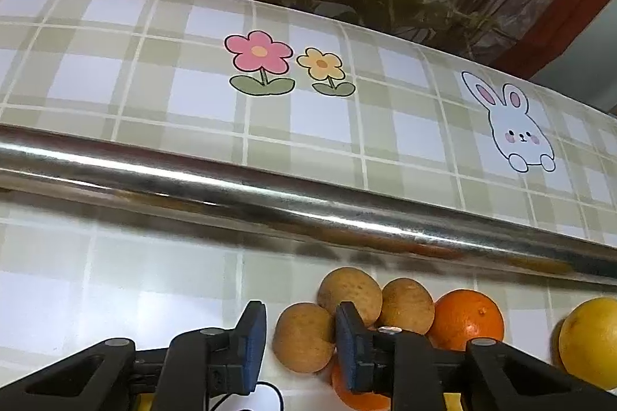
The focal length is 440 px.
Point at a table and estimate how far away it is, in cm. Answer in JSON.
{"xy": [75, 258], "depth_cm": 16.1}
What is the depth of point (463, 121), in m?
0.27
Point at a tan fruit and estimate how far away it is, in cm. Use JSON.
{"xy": [304, 336], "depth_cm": 15.7}
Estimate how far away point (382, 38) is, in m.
0.29
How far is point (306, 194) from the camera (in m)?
0.18
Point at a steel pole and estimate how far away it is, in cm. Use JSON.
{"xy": [213, 180], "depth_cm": 16.7}
